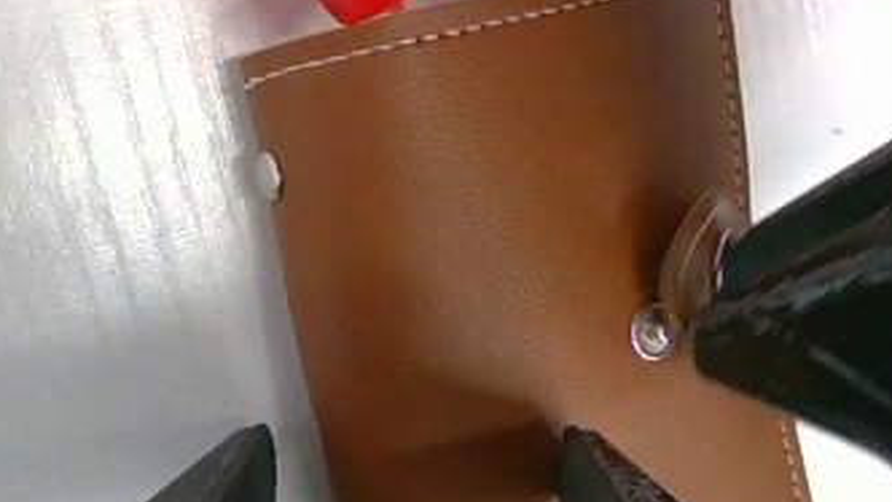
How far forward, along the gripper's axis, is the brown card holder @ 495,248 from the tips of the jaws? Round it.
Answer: 2 cm.
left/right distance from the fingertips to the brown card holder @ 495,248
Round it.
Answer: Right: 1 cm.
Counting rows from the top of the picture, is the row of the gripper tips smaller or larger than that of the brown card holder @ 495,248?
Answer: Larger.
